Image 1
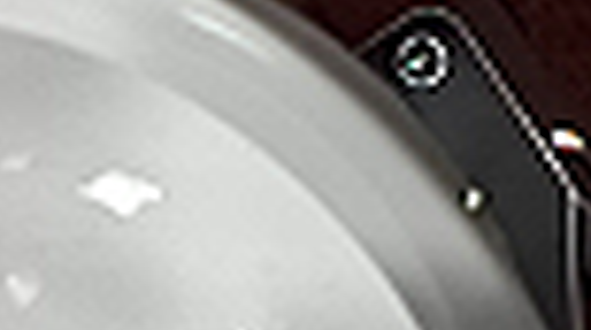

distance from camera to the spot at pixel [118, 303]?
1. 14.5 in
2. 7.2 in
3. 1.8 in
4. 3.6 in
2
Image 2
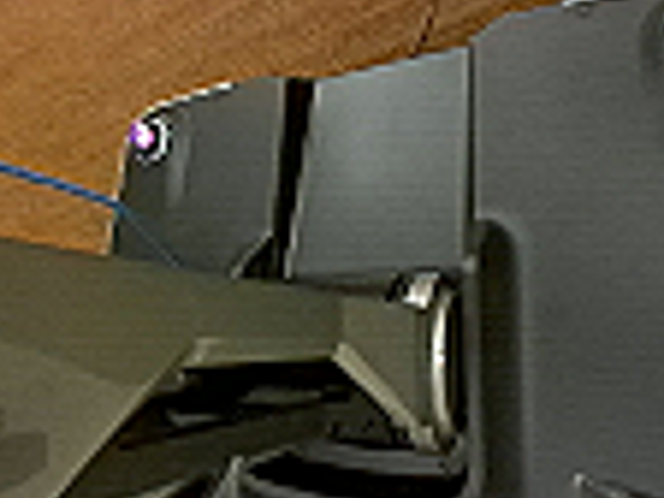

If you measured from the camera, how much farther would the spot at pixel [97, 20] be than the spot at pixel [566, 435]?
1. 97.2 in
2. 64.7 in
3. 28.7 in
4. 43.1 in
3
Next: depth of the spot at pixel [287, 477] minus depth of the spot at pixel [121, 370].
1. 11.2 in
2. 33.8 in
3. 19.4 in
1
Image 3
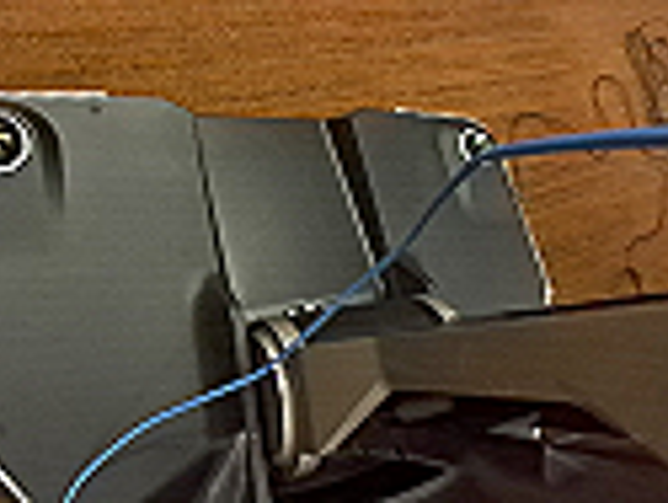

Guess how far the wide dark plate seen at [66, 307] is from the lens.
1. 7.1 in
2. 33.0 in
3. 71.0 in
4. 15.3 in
4
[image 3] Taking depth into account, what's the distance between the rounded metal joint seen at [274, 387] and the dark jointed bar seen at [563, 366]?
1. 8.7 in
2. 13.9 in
1
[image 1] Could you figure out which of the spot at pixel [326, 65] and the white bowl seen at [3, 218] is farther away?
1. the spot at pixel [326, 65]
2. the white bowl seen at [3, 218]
2
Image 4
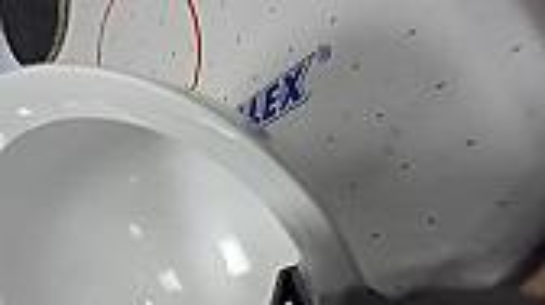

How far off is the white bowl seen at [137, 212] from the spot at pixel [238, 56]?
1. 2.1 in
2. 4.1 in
2
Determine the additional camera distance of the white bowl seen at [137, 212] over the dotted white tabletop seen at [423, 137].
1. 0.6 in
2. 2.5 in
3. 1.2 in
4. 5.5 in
3
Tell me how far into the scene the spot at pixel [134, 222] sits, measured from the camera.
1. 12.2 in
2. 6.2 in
2
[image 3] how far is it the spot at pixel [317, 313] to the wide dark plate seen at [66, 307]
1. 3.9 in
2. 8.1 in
2
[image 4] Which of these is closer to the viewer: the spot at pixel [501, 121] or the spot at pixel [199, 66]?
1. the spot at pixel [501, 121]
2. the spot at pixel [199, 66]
1
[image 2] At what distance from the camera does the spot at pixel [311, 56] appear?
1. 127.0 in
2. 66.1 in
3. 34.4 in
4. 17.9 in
3
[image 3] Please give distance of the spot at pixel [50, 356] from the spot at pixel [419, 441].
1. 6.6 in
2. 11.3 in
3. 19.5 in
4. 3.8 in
2
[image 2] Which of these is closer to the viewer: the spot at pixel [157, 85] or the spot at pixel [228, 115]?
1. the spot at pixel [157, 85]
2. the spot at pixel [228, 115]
2
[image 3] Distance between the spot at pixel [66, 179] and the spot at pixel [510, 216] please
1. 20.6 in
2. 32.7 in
1
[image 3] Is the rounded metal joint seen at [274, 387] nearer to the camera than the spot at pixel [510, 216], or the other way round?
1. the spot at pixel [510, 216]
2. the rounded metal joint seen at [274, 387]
2
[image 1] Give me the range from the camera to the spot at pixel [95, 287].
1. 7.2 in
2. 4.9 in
1
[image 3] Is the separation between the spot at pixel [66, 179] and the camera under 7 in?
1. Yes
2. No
2
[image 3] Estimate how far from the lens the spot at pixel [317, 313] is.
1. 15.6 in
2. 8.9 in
1
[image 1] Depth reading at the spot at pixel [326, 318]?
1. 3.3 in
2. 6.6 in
2
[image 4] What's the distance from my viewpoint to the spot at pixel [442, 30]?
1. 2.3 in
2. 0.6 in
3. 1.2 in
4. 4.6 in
4
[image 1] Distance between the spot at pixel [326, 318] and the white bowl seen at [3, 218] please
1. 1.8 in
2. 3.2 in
2
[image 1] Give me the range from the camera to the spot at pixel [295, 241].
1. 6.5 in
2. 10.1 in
1
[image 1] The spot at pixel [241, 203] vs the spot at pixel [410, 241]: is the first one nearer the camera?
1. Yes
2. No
2
